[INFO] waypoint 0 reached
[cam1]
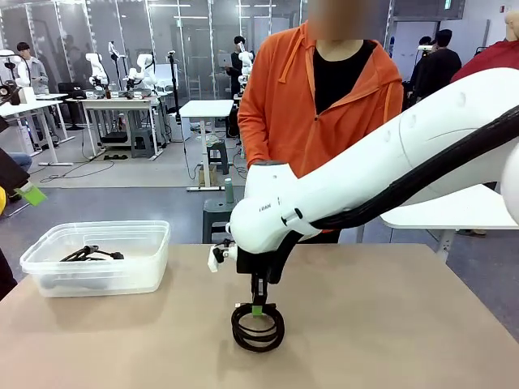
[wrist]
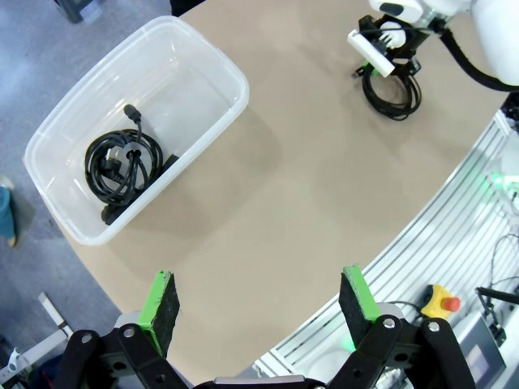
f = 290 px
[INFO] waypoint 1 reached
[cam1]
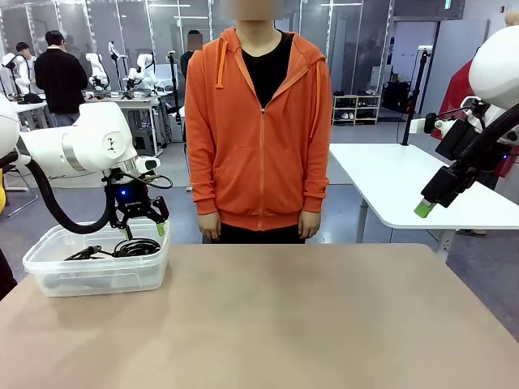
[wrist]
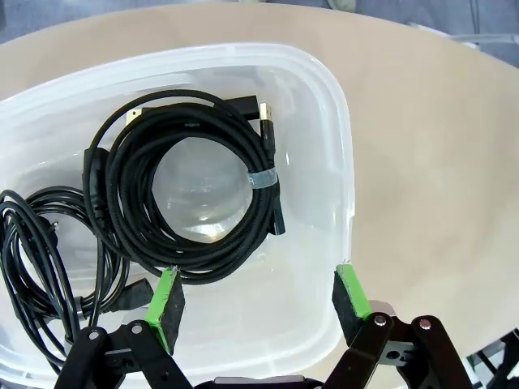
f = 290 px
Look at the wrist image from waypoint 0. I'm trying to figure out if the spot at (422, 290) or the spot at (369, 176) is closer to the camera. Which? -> The spot at (369, 176).
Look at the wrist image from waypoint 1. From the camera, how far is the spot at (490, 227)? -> 34.2 centimetres.
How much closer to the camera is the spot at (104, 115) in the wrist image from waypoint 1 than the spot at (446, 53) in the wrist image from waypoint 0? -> 33.6 centimetres.
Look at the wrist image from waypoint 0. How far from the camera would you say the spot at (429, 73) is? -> 53.0 centimetres.
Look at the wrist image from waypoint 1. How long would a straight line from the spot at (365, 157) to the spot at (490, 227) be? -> 26.7 centimetres.
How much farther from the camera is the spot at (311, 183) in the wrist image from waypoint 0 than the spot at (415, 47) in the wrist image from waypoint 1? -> 26.5 centimetres.
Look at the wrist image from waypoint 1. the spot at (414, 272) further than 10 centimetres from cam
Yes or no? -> Yes.
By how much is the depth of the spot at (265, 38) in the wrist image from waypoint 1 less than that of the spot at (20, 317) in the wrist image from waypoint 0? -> 102.0 centimetres.
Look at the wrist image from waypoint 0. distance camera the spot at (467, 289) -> 67.1 centimetres.
